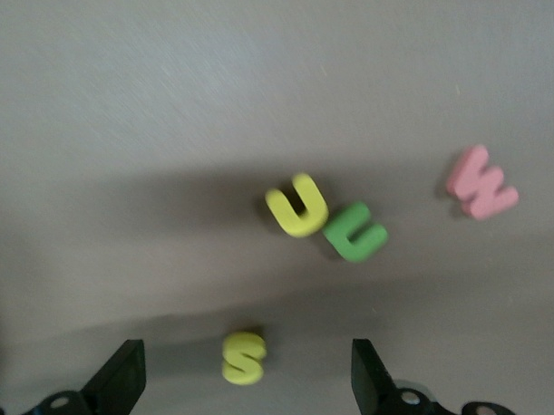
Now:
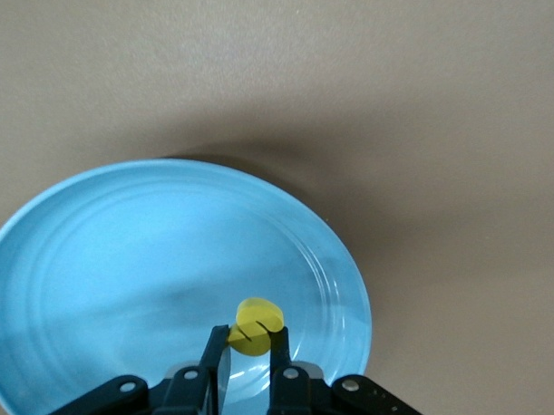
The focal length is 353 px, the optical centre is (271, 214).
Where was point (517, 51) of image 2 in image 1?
[143, 34]
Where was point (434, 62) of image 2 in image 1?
[41, 34]
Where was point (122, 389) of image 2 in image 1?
on the gripper
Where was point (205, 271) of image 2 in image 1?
out of view
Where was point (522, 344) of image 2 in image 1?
[220, 396]
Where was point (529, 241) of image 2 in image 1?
[204, 266]
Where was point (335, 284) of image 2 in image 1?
out of view
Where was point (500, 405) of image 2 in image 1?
out of view
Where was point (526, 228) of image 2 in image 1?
[196, 249]
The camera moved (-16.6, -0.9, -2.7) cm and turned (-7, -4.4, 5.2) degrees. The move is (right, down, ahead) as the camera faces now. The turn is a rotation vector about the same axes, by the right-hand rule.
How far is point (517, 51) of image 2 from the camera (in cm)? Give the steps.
In image 1: (143, 34)
Lens distortion: small
With the camera's turn undone = (143, 34) rotated by (7, 4.4, -5.2) degrees = (147, -6)
Parallax in x = 147 - 517 = -370 px
Pixels from centre = 147 - 271 = -124 px
Depth = (focal length × move right - pixels from centre × move ahead) / parallax = (353 × (-16.6) - (-124) × (-2.7)) / (-370) = (-5859.8 - 334.8) / (-370) = -6194.6 / (-370) = 16.7 cm
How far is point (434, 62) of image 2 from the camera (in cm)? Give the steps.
In image 1: (41, 34)
Lens distortion: small
With the camera's turn undone = (41, 34) rotated by (7, 4.4, -5.2) degrees = (47, 8)
Parallax in x = 47 - 434 = -387 px
Pixels from centre = 47 - 271 = -224 px
Depth = (focal length × move right - pixels from centre × move ahead) / parallax = (353 × (-16.6) - (-224) × (-2.7)) / (-387) = (-5859.8 - 604.8) / (-387) = -6464.6 / (-387) = 16.7 cm
